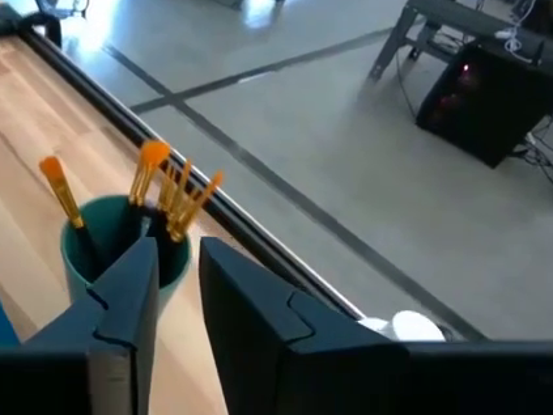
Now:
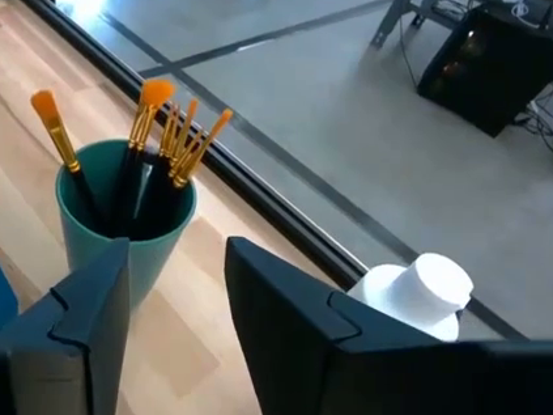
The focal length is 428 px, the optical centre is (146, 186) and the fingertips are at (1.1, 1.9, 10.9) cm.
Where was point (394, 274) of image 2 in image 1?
[378, 325]
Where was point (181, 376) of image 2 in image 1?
out of view
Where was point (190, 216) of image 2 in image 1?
[185, 270]
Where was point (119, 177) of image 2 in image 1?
[120, 229]
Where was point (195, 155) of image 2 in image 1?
[193, 208]
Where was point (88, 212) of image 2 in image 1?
[90, 263]
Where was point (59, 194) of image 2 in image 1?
[63, 247]
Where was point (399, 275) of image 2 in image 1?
[382, 326]
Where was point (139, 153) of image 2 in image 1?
[138, 208]
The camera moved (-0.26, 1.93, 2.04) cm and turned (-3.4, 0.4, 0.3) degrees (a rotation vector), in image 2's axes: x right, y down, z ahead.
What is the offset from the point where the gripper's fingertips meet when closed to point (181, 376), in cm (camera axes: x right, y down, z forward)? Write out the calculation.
Same point in image 1: out of view, so can't triangulate
Estimated depth: about 30.9 cm
Right of the camera = (x - centre x) * depth / focal length = (181 - 146) * 30.9 / 428 = 2.5 cm
Down from the camera = (y - centre y) * depth / focal length = (376 - 186) * 30.9 / 428 = 13.7 cm
From the fingertips = (right, down, depth) - fingertips = (2.5, 13.7, 30.9) - (1.1, 1.9, 10.9) = (1.4, 11.8, 20.0) cm
Between the fingers? no
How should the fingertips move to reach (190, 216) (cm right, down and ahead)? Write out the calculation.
Same point in image 1: (185, 270)
Lens distortion: small
With the camera's turn undone = (185, 270) rotated by (3.4, -0.4, -0.3) degrees = (182, 244)
Parallax in y = 244 - 216 = 28 px
Pixels from centre = 244 - 186 = 58 px
Depth = (focal length * move down - pixels from centre * move ahead) / parallax = (428 * 1.93 - 58 * 2.04) / 28 = (826.04 - 118.32) / 28 = 707.72 / 28 = 25.3 cm
Right of the camera = (x - centre x) * depth / focal length = (190 - 146) * 25.3 / 428 = 2.6 cm
Down from the camera = (y - centre y) * depth / focal length = (216 - 186) * 25.3 / 428 = 1.8 cm
From the fingertips = (right, down, depth) - fingertips = (2.6, 1.8, 25.3) - (1.1, 1.9, 10.9) = (1.5, -0.1, 14.4) cm
Between the fingers? no
